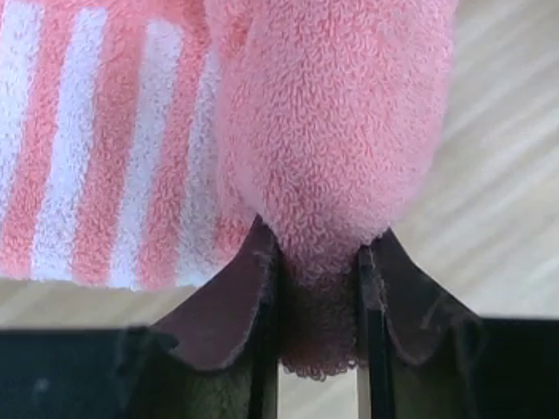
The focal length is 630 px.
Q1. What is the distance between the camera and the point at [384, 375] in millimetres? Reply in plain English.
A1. In this image, the depth of the point at [384, 375] is roughly 64 mm.

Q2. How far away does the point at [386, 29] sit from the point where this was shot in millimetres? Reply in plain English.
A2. The point at [386, 29] has a depth from the camera of 111 mm.

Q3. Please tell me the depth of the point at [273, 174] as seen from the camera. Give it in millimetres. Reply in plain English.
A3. The point at [273, 174] lies at roughly 119 mm from the camera.

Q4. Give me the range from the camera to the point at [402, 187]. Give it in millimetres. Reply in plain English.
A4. The point at [402, 187] lies at roughly 119 mm from the camera.

